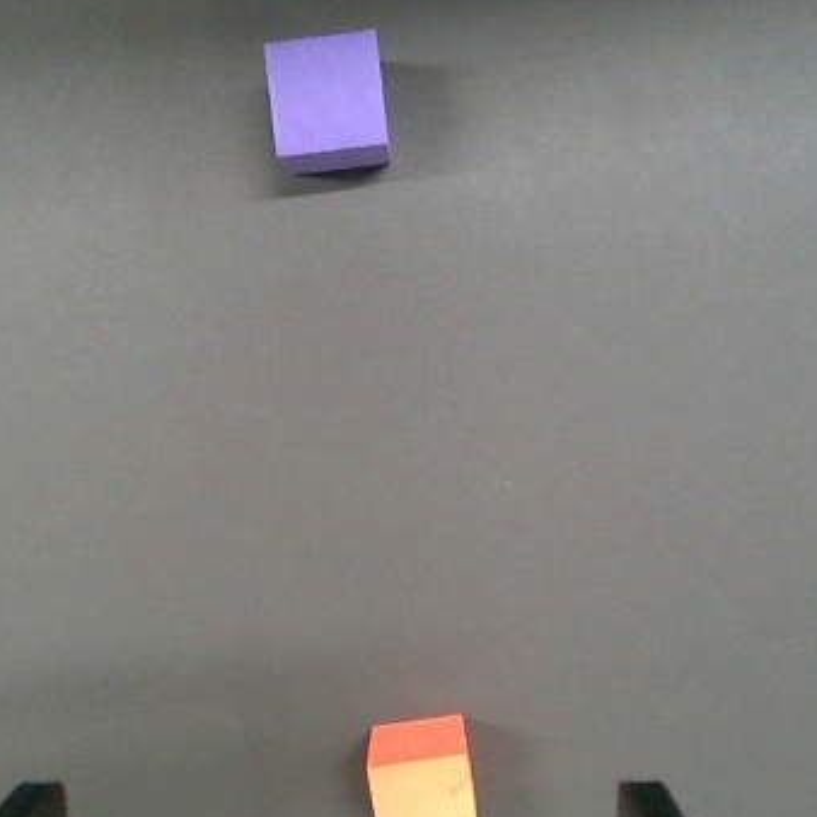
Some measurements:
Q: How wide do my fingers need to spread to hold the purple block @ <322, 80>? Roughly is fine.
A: 63 millimeters
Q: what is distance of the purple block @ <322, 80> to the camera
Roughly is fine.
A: 513 millimeters
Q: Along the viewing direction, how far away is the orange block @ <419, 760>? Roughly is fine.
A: 569 millimeters
